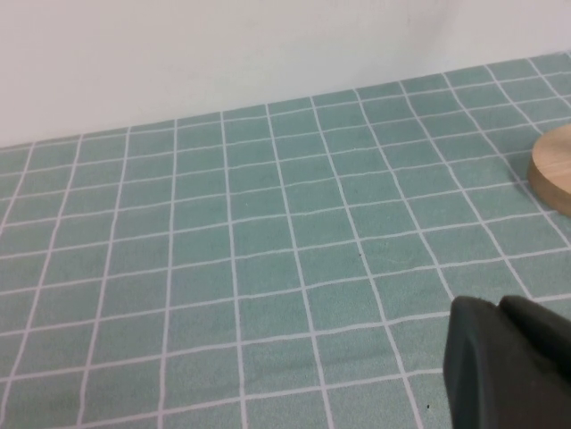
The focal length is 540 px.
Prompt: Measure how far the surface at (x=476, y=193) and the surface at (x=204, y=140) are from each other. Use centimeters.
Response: Around 29.6 centimeters.

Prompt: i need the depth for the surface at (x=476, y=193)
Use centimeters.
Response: Around 49.4 centimeters.

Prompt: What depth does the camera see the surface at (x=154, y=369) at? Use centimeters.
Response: Around 39.0 centimeters.

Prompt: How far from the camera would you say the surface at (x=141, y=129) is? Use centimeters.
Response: Around 64.5 centimeters.

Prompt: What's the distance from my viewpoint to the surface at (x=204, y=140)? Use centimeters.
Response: Around 61.2 centimeters.

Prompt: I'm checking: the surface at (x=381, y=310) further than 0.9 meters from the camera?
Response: No.

